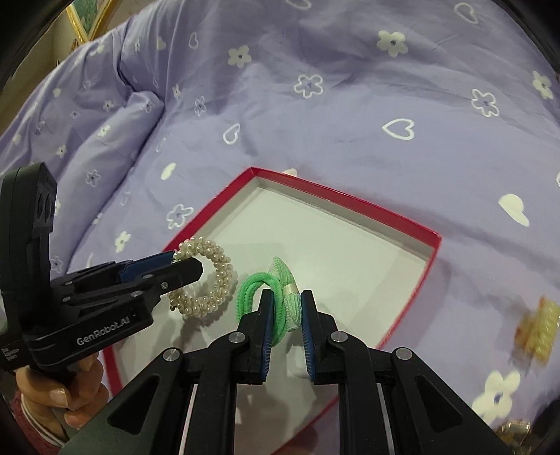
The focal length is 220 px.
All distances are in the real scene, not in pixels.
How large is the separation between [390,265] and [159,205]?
31.7 cm

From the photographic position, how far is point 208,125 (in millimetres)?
335

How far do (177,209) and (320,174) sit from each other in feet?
0.63

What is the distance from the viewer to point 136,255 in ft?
0.83

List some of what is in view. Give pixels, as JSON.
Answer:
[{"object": "mesh bow", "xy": [277, 298]}, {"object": "folded purple pillow", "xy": [105, 140]}]

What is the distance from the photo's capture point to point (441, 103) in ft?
0.54

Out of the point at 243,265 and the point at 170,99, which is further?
the point at 170,99

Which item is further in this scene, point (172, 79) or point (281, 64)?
point (172, 79)

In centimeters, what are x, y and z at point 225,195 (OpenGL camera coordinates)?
(-6.6, 5.0, -23.2)

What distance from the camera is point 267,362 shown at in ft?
0.23

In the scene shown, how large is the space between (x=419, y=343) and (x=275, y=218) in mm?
164

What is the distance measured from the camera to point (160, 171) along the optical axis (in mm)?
350

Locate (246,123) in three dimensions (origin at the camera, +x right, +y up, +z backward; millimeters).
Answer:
(-56, 172, -280)

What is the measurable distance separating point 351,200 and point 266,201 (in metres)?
0.10

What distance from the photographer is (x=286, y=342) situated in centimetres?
13.7

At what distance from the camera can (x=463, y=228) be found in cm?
12.1

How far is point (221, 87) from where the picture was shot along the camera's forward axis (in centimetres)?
30.0
